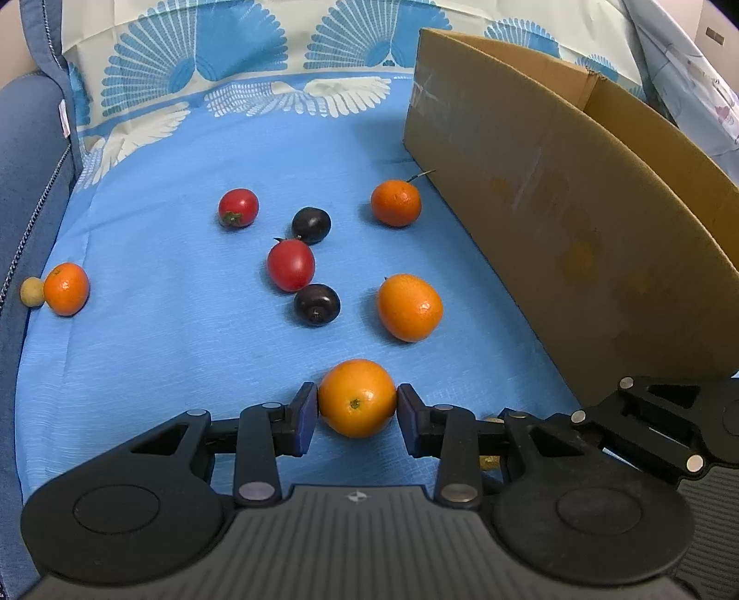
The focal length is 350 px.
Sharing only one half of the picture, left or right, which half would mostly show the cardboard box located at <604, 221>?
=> right
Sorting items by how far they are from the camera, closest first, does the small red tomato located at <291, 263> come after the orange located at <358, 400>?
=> yes
